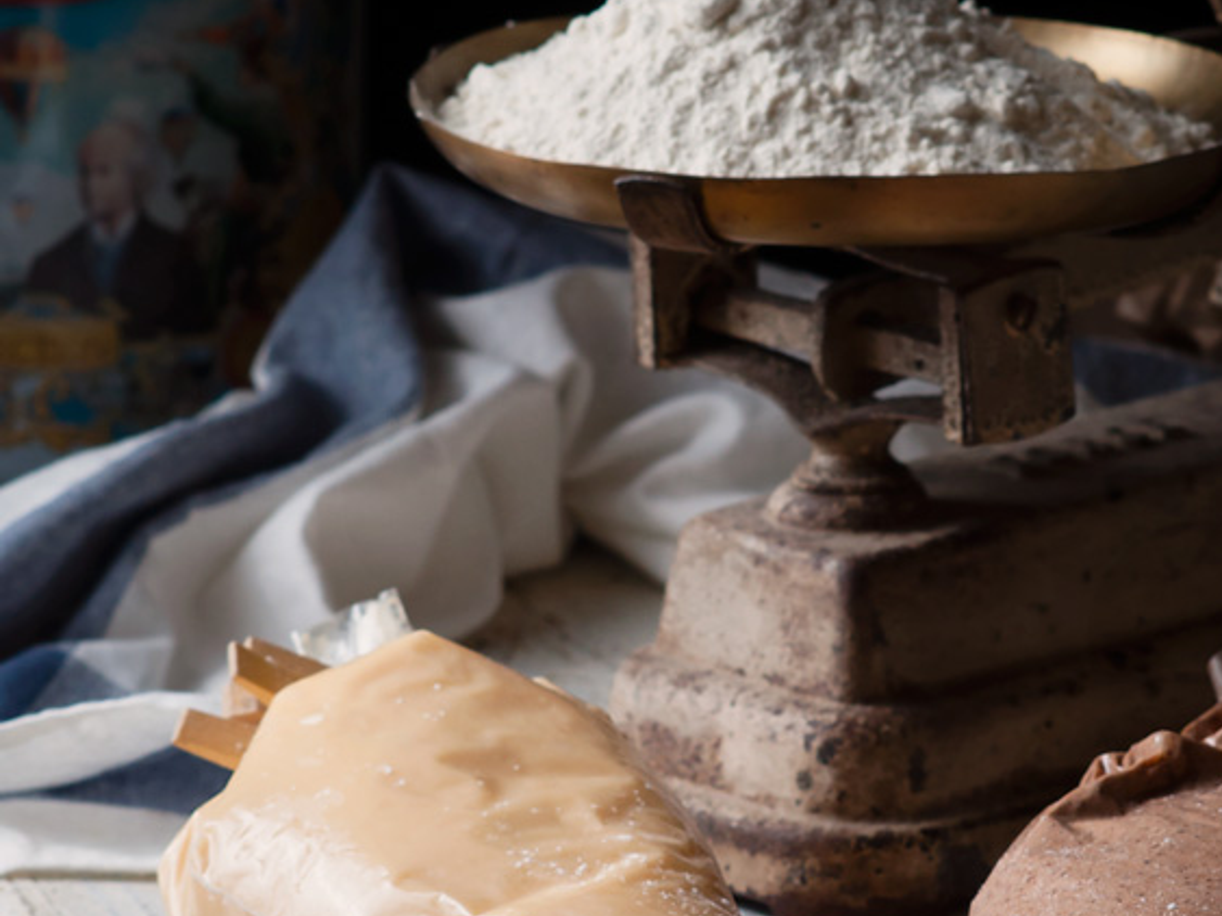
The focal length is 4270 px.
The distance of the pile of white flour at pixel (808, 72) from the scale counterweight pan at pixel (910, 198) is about 0.061 metres.
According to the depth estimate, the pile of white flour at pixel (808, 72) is 1.174 metres from the camera.
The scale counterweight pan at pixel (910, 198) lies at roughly 1.137 metres from the camera.
